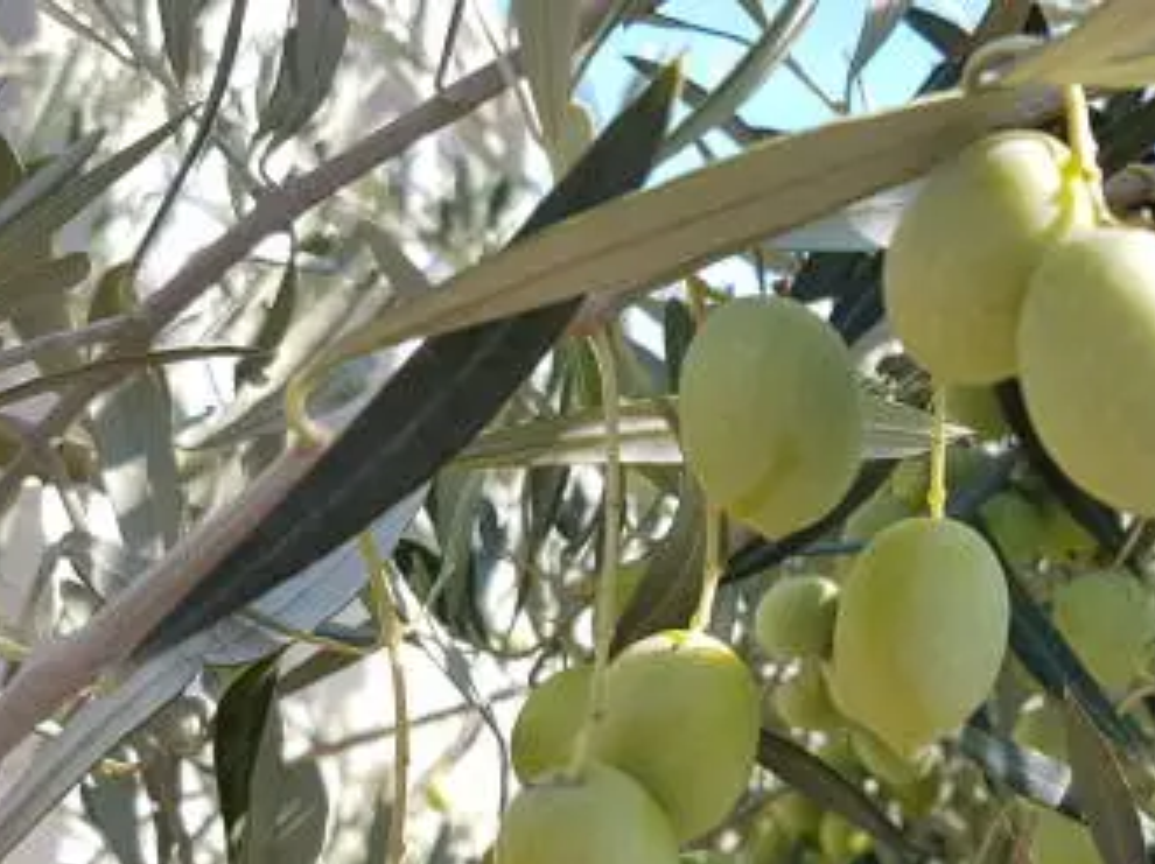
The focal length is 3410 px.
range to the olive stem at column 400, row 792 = 0.329 metres
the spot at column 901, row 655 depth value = 0.319 metres
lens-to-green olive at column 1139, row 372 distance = 0.270 metres
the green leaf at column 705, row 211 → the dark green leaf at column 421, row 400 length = 0.035 metres
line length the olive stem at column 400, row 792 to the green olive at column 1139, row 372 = 0.096 metres
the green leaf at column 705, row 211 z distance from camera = 0.281 metres
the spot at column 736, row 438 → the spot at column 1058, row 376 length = 0.047 metres
